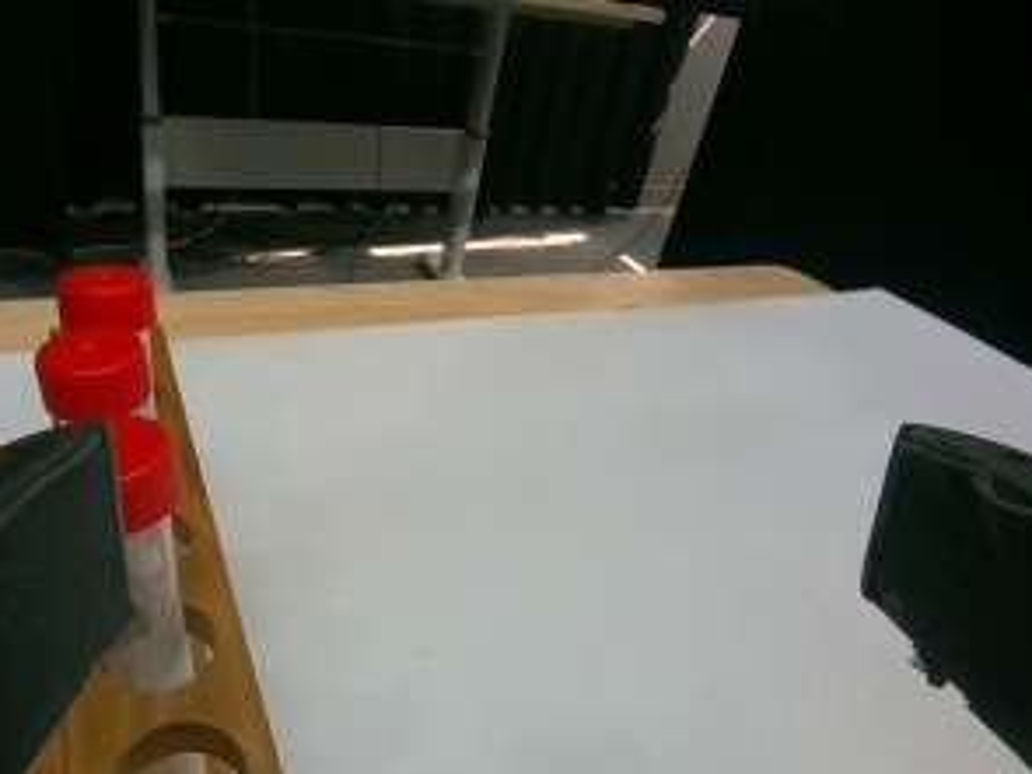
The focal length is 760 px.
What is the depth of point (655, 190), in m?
2.754
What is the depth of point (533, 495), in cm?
34.7
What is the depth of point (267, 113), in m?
1.905
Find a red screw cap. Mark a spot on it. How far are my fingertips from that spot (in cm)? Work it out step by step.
Where the fingertips would meet: at (488, 472), depth ≈ 11.4 cm
Red screw cap: at (148, 464), depth ≈ 12.2 cm
Ahead = object depth − fingertip depth = 12.2 − 11.4 = 0.8 cm
Right of the fingertips ≈ -5.4 cm
Down from the fingertips ≈ -0.1 cm
Straight-line distance = √(ahead² + right² + down²) = √(0.8² + (-5.4)² + (-0.1)²) = 5.5 cm
